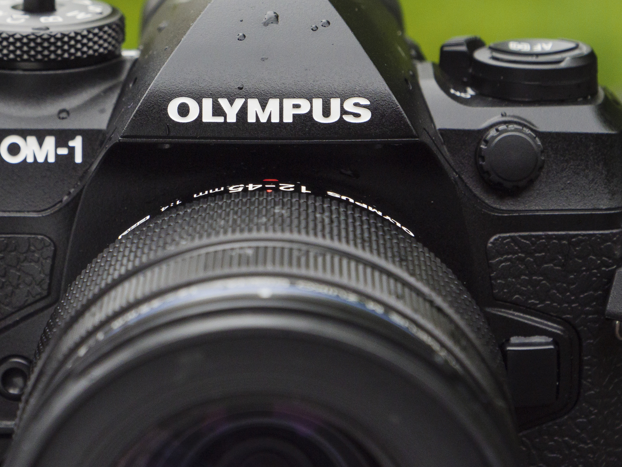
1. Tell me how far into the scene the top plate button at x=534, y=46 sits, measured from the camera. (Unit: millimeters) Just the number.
252
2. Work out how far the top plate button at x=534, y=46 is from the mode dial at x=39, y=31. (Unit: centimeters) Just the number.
7.0
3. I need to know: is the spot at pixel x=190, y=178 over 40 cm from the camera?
no
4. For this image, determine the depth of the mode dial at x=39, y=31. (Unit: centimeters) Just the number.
25.1
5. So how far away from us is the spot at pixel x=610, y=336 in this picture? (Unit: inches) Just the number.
9.7
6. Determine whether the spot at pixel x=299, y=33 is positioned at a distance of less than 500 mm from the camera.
yes
